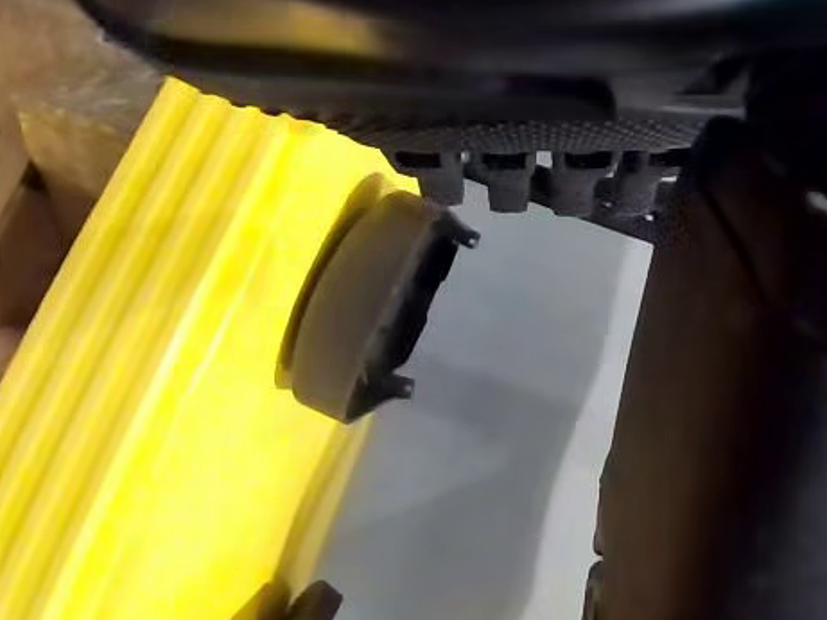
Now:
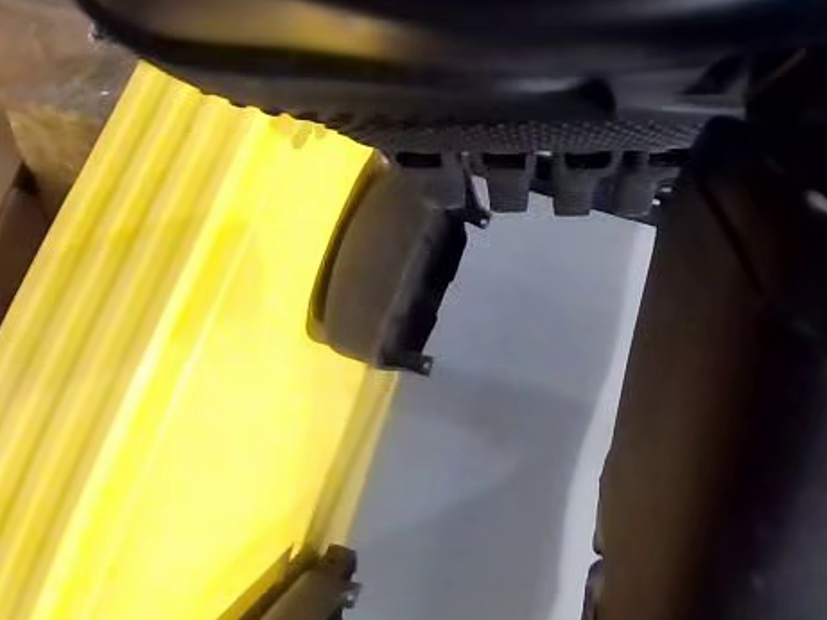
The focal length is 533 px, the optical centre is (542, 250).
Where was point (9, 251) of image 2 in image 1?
[16, 245]
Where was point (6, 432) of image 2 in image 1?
[22, 449]
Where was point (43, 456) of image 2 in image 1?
[57, 472]
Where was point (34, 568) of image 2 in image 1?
[47, 576]
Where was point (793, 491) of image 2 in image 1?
on the gripper
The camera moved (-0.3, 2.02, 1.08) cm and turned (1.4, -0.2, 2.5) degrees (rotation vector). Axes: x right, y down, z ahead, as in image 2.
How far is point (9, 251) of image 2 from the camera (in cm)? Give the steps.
In image 1: (16, 245)
Lens distortion: small
With the camera's turn undone = (16, 245) rotated by (-1.4, 0.2, -2.5) degrees = (20, 281)
Disparity in y = 281 - 251 = 30 px
Pixels from centre = 281 - 250 = 31 px
Depth = (focal length · move down - pixels from centre · move ahead) / disparity = (533 · 2.02 - 31 · 1.08) / 30 = (1076.66 - 33.48) / 30 = 1043.18 / 30 = 34.8 cm
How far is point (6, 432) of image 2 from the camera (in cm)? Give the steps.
In image 1: (22, 449)
Lens distortion: small
With the camera's turn undone = (22, 449) rotated by (-1.4, 0.2, -2.5) degrees = (30, 486)
Disparity in y = 486 - 432 = 54 px
Pixels from centre = 486 - 250 = 236 px
Depth = (focal length · move down - pixels from centre · move ahead) / disparity = (533 · 2.02 - 236 · 1.08) / 54 = (1076.66 - 254.88) / 54 = 821.78 / 54 = 15.2 cm
